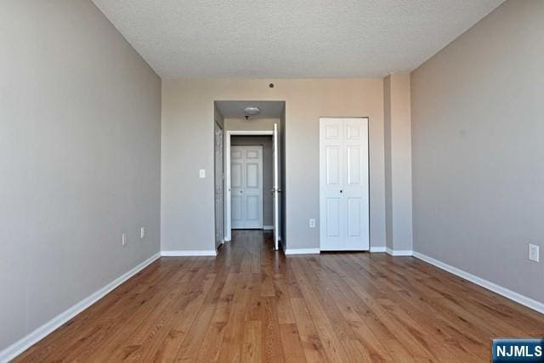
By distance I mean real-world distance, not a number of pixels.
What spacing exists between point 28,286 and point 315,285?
7.04 feet

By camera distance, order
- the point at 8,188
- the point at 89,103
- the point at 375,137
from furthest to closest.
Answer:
the point at 375,137 → the point at 89,103 → the point at 8,188

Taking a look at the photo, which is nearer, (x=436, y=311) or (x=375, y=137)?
(x=436, y=311)

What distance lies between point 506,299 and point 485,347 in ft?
3.33

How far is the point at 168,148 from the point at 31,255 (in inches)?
101

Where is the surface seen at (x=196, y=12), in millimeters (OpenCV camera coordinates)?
(-648, -1457, 2621)

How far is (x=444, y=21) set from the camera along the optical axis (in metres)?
2.81

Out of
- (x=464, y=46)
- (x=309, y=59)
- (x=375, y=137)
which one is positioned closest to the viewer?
(x=464, y=46)

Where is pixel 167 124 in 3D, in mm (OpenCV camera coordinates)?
(-1440, -787, 4207)

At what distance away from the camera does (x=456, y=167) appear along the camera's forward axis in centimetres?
318

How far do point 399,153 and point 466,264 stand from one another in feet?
5.37

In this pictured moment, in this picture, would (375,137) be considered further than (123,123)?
Yes

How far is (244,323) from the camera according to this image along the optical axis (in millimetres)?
2020

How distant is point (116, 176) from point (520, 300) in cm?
357

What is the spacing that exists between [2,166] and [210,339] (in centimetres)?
147

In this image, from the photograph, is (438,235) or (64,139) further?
(438,235)

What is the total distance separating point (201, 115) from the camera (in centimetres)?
423

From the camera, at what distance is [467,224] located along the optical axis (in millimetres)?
2998

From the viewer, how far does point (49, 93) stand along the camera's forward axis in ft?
6.40

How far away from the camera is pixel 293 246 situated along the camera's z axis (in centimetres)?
425

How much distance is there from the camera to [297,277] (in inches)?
122

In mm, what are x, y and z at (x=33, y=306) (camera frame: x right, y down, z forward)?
(-1393, 730, 1778)

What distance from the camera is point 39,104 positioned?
73.0 inches
